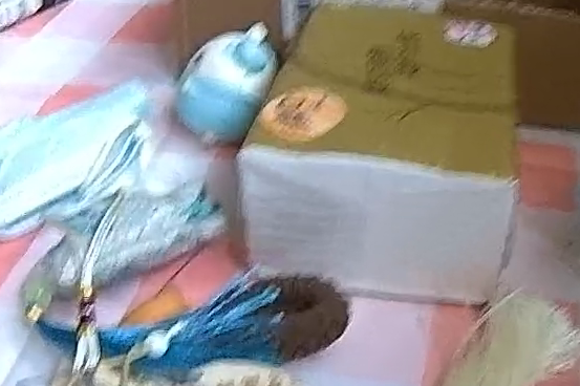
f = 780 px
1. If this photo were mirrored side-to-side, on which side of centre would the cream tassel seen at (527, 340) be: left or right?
Left.
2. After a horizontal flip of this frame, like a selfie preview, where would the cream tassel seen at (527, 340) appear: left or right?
Left.
